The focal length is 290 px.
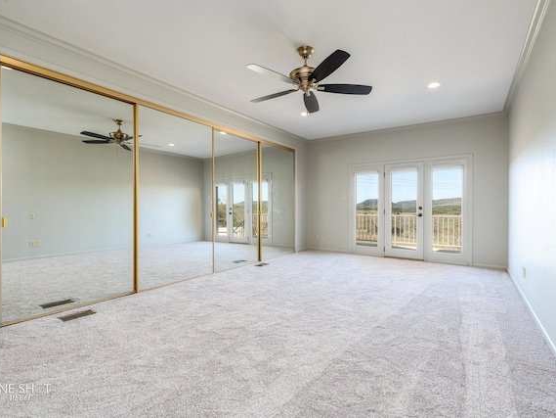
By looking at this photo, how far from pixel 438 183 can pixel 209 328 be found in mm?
5108

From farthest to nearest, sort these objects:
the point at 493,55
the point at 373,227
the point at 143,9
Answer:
1. the point at 373,227
2. the point at 493,55
3. the point at 143,9

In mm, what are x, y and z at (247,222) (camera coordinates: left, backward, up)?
(611, -5822, -279)

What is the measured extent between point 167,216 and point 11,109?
2321 mm

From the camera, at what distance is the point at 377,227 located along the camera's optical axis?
6.32 m

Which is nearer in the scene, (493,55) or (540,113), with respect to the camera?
(540,113)

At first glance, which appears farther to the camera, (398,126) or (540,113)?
(398,126)

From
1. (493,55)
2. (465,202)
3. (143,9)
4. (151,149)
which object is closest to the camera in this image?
(143,9)

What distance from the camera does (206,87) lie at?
4.01 meters

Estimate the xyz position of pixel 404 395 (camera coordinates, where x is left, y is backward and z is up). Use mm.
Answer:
(-745, -1668, -1101)

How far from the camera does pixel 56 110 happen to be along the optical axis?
3.41 metres

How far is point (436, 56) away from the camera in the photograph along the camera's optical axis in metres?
3.14

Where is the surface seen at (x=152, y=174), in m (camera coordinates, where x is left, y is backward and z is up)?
(1.85, -4.27, 0.51)

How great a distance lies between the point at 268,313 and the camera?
9.83ft

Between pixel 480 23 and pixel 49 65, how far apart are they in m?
4.16

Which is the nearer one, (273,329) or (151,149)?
(273,329)

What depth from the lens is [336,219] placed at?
22.6ft

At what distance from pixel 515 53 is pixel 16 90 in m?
5.19

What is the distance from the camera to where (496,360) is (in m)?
2.04

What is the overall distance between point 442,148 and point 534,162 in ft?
9.20

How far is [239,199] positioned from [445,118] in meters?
4.22

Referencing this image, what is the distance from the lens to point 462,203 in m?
5.35

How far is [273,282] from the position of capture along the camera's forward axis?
425 centimetres
